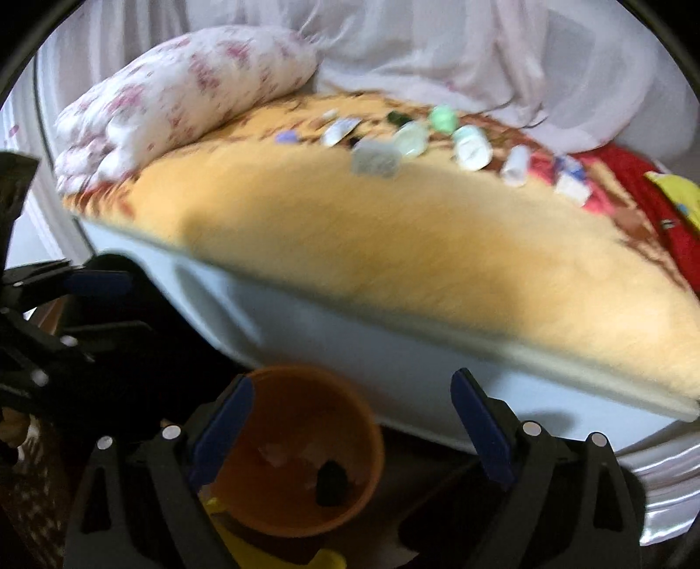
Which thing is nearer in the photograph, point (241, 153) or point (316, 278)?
point (316, 278)

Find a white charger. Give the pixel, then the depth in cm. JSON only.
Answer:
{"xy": [376, 159], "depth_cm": 18.4}

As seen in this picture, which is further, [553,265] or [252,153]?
[252,153]

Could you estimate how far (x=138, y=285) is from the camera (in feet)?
0.83

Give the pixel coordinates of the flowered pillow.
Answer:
(174,91)

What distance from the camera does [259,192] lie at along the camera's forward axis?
0.641 ft

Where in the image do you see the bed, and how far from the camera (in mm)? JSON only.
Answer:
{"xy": [393, 244], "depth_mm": 159}

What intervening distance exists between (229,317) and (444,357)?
33.6 cm

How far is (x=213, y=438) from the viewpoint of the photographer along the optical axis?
7.0cm

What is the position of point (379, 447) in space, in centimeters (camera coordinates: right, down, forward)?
(3.2, 17.2, 28.8)

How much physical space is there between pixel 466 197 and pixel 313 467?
1.694 feet

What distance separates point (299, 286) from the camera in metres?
0.20

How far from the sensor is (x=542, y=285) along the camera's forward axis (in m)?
0.13

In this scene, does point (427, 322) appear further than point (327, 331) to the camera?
No

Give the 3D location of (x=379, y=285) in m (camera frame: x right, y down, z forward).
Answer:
(0.017, -0.011, 0.167)

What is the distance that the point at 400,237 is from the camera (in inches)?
6.25

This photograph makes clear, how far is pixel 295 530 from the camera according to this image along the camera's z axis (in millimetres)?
228

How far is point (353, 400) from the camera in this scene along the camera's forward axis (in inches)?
13.01

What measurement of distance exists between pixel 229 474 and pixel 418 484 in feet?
1.15

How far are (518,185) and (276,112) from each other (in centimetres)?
47.6
